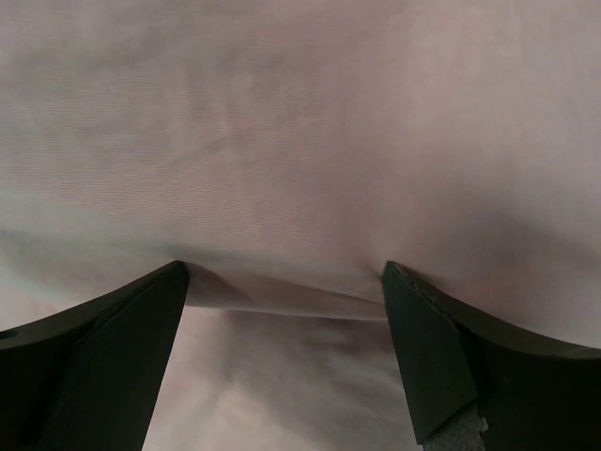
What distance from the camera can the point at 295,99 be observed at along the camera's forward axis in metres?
0.149

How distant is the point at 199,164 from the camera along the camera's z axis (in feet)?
0.502

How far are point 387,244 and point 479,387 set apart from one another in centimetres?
7.7

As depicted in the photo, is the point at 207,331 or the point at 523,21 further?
the point at 207,331

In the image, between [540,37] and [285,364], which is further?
[285,364]

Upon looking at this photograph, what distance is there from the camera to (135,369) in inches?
4.11

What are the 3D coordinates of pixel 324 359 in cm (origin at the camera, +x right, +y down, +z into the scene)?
(1.0, 5.6, 16.1)

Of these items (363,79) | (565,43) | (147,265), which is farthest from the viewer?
(147,265)

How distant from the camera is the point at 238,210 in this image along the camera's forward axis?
151 millimetres

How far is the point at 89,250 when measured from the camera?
0.545 feet

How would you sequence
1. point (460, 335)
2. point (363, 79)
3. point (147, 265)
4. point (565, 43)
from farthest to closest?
point (147, 265) → point (363, 79) → point (565, 43) → point (460, 335)

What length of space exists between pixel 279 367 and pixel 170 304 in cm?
6.3

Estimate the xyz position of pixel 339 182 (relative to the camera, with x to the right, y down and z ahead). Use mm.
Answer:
(15, -19, 148)

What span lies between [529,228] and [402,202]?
0.044 metres

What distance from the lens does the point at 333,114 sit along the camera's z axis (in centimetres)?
14.7

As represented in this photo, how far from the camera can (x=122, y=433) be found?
9.7 cm

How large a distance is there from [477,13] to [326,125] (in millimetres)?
64

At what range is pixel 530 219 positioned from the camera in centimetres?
12.6

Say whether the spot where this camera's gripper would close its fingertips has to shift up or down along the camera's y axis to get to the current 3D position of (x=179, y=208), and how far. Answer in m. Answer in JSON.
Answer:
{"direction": "up", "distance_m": 0.026}

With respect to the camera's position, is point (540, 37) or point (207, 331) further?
point (207, 331)

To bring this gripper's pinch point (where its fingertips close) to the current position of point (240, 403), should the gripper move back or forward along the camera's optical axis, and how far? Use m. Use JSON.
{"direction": "forward", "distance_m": 0.028}

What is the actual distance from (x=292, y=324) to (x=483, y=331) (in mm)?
96

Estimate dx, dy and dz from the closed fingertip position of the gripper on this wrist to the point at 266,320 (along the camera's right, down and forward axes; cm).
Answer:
(-0.9, 2.4, 1.8)

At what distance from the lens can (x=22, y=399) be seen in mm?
63

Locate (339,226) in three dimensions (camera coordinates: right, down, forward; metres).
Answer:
(0.015, -0.002, 0.148)

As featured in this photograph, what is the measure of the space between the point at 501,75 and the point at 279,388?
155 millimetres

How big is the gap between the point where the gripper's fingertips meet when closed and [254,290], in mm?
21
